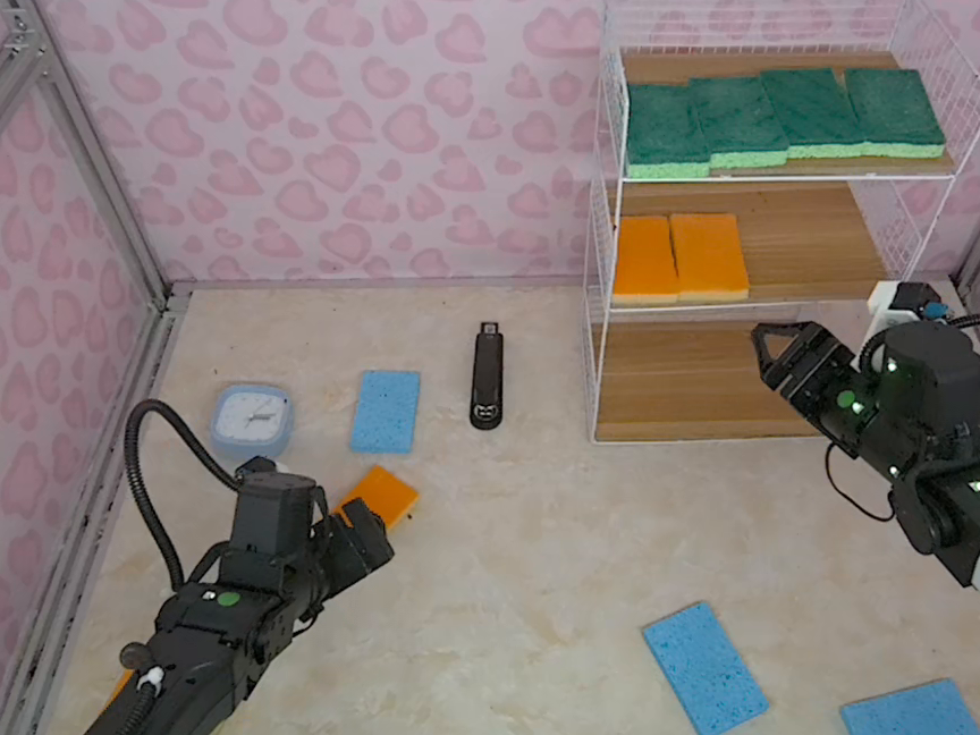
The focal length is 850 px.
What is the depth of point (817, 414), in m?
0.714
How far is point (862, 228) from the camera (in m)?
0.934
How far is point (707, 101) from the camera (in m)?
0.775
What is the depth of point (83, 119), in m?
1.029
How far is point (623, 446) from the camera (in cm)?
105.3
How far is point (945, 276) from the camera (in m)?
1.262
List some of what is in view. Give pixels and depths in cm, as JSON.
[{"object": "black stapler", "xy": [488, 379], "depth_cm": 108.2}]
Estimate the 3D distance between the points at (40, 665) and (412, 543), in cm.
42.1
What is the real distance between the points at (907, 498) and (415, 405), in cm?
64.1
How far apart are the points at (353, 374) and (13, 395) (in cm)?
38.8
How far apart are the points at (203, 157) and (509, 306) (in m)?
0.453
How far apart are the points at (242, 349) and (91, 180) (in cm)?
28.4
